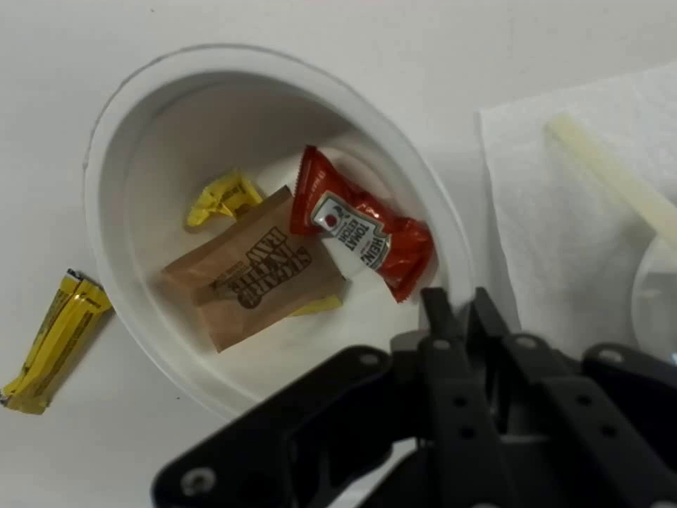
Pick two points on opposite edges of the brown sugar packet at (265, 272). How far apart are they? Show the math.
Physical size ≈ 6.6 cm
Opposite edges: (196, 320), (316, 238)
Size in pixels = √((316 - 196)² + (320 - 238)²) = 145 px
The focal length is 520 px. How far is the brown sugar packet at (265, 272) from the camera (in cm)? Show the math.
Distance = focal length × physical size / size in pixels = 520 × 6.6 / 145 = 23.7 cm
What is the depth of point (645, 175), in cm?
23.1
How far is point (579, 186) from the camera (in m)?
0.237
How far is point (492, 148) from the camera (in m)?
0.237
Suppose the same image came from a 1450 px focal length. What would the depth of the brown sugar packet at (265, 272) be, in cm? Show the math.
Distance = focal length × physical size / size in pixels = 1450 × 6.6 / 145 = 66.0 cm
